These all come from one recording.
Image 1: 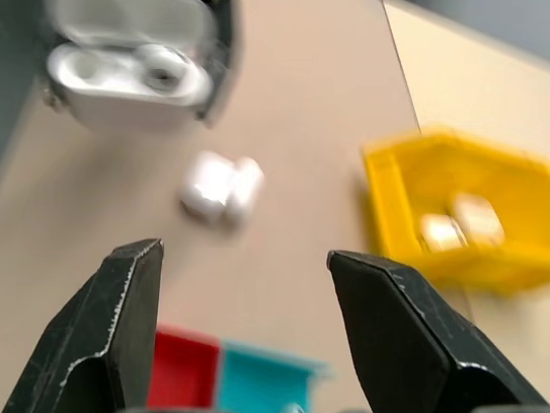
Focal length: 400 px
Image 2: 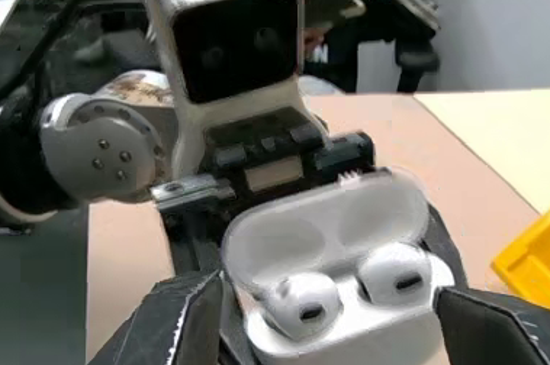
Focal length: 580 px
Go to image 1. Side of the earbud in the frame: left.
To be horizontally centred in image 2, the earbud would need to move left.
